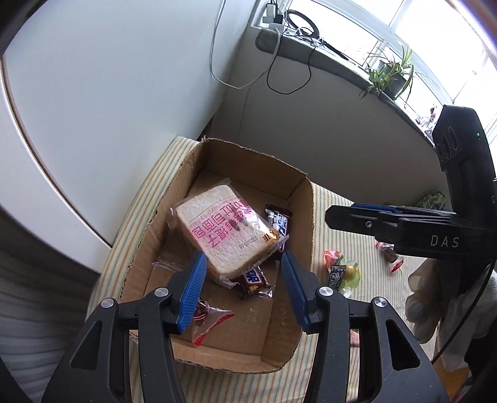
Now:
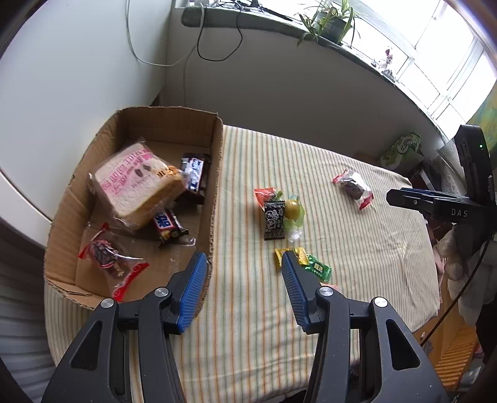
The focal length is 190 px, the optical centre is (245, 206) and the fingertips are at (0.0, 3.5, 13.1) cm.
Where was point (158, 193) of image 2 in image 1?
[259, 254]
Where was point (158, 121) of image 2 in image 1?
[244, 163]
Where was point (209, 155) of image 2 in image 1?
[290, 211]
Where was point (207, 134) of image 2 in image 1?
[289, 188]
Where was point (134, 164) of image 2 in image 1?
[233, 217]
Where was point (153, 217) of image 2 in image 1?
[244, 272]
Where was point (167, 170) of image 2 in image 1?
[271, 233]
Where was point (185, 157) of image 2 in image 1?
[269, 209]
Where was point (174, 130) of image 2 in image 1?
[258, 176]
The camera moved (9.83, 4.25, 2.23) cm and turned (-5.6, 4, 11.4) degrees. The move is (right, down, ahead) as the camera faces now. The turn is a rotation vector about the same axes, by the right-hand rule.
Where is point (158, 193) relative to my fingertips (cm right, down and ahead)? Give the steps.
Same point in image 1: (259, 254)
Lens distortion: too large to triangulate
Depth by eye ≈ 18.0 cm
Right of the camera ≈ -8.9 cm
Down from the camera ≈ -1.4 cm
Offset = (right, down, depth) - fingertips = (-8.9, -1.4, 18.0) - (0.0, 3.5, 13.1) = (-8.9, -4.9, 4.9) cm
Between the fingers? no
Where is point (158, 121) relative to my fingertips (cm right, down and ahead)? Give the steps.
Same point in image 1: (244, 163)
Lens distortion: too large to triangulate
Depth by eye ≈ 25.3 cm
Right of the camera ≈ -13.4 cm
Down from the camera ≈ -13.3 cm
Offset = (right, down, depth) - fingertips = (-13.4, -13.3, 25.3) - (0.0, 3.5, 13.1) = (-13.4, -16.8, 12.2) cm
Between the fingers? no
